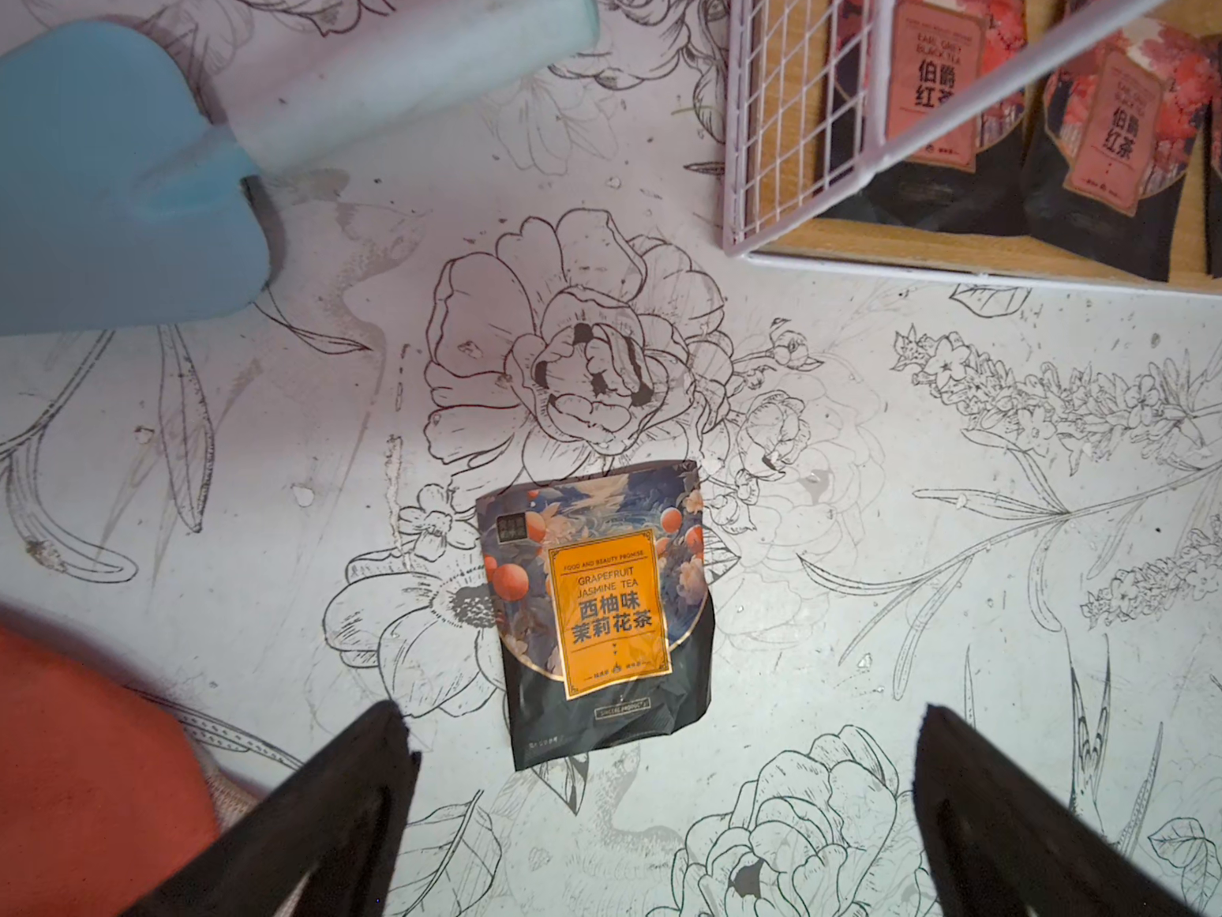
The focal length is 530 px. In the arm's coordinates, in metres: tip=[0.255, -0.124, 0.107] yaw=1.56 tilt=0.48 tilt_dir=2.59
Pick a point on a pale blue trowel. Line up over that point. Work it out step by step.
Pale blue trowel: pixel (92, 217)
Spot straight below the gripper: (599, 576)
Error right in the picture ~ -0.135 m
Error up in the picture ~ 0.103 m
Picture right, in the arm's axes = (cos(yaw), sin(yaw)) = (cos(1.56), sin(1.56)) = (0.011, 1.000)
Picture up, in the arm's axes = (-sin(yaw), cos(yaw)) = (-1.000, 0.011)
Move = error right * picture right + error up * picture up = -0.135 * (0.011, 1.000) + 0.103 * (-1.000, 0.011) = (-0.104, -0.134) m
Goal = tip + move = (0.255, -0.124) + (-0.104, -0.134) = (0.151, -0.258) m
Length of the move = sqrt((-0.104)**2 + (-0.134)**2) = 0.170 m
Already lined up (within 0.02 m)? 0.170 >= 0.02, so no
